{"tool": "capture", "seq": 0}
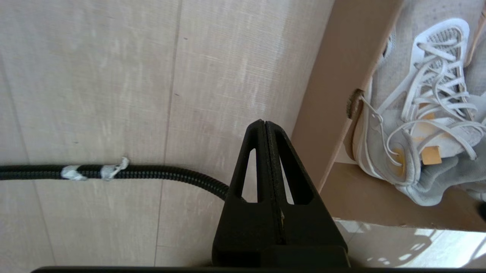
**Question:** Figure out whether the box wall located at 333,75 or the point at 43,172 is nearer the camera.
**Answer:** The box wall located at 333,75.

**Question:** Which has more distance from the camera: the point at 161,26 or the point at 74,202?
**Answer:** The point at 74,202.

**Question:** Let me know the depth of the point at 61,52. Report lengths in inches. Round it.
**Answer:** 12 inches.

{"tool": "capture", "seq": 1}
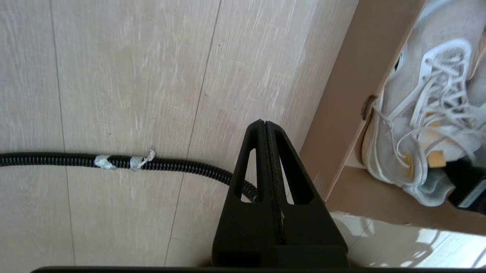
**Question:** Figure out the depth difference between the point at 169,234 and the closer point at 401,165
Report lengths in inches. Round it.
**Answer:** 9 inches.

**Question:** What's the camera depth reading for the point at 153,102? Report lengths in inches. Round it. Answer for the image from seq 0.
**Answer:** 14 inches.

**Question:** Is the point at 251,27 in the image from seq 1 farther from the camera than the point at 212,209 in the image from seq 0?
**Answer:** No.

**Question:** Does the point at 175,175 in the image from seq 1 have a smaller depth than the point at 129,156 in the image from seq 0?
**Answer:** No.

